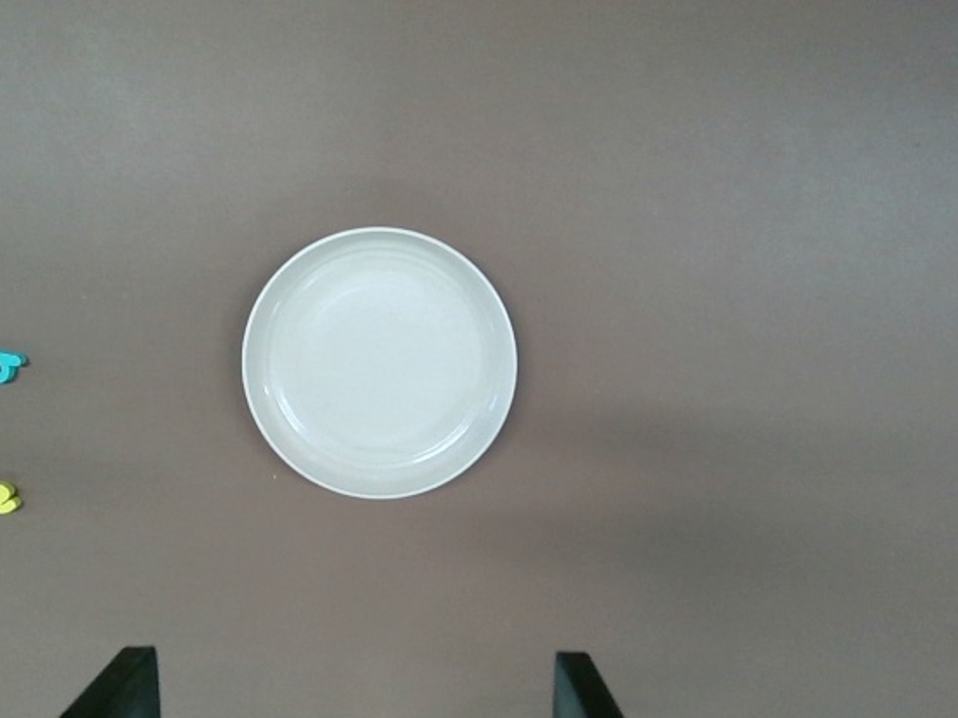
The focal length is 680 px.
in-hand camera vertical offset from the gripper's centerline to the beige plate seen at (380, 365): up 6.1 centimetres
TCP to the beige plate seen at (380, 365) along tool axis: 35.4 centimetres
